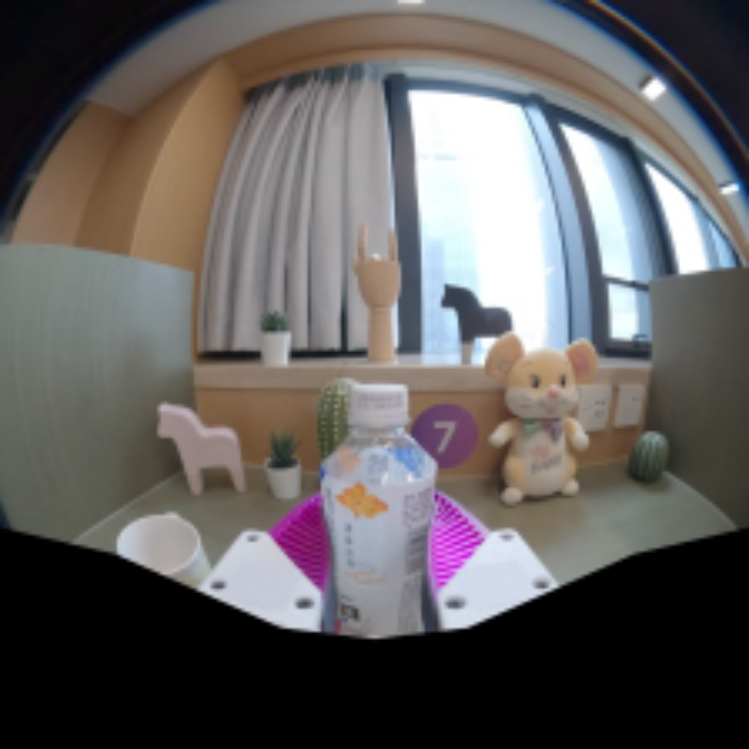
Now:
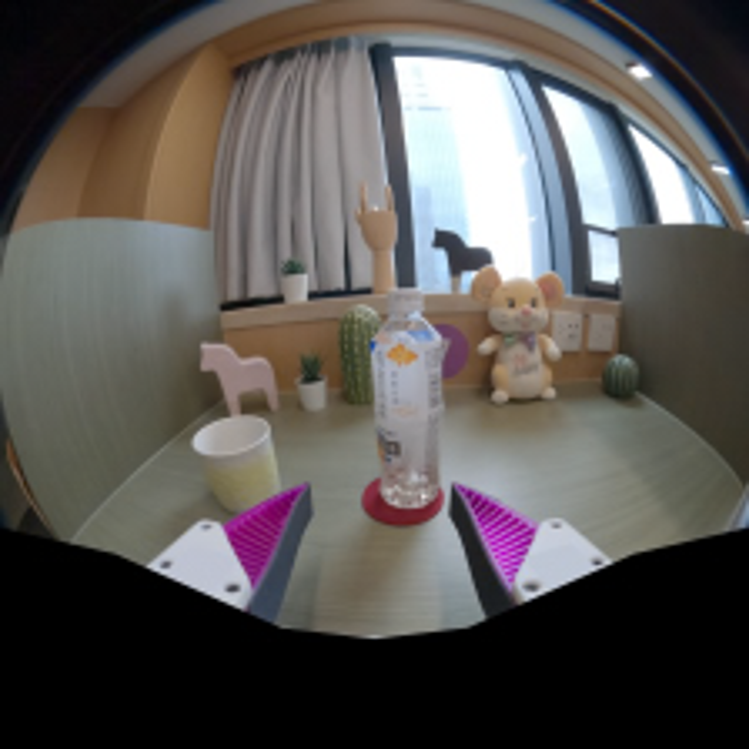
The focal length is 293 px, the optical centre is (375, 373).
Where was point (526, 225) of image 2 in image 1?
[543, 280]
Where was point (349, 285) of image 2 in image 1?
[345, 345]
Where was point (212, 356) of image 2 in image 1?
[170, 422]
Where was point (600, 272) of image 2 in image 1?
[618, 328]
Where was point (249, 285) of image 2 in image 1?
[234, 335]
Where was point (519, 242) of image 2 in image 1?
[535, 298]
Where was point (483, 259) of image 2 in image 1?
[500, 322]
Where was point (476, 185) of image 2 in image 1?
[491, 235]
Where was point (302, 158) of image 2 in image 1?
[302, 196]
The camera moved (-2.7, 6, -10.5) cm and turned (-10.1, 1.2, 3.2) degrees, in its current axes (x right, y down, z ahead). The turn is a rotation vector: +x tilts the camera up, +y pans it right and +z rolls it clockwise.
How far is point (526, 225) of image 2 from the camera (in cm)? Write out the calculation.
Match in image 1: (543, 280)
Lens distortion: too large to triangulate
Estimated depth ≈ 108.0 cm
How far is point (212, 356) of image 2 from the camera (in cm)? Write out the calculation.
Match in image 1: (170, 422)
Lens distortion: too large to triangulate
Estimated depth ≈ 47.8 cm
